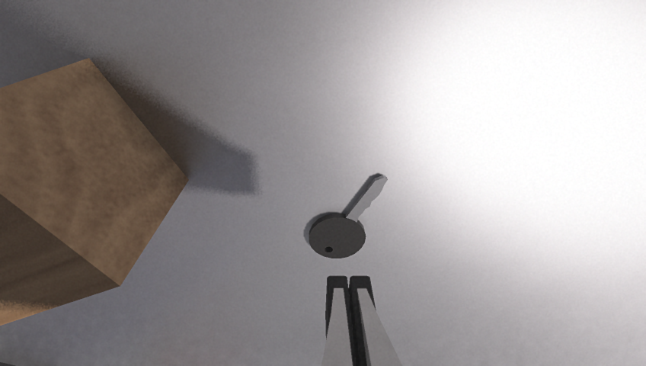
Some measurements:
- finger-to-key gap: 4.5 centimeters.
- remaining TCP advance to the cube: 0.7 centimeters.
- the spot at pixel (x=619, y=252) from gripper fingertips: 15.5 centimeters.
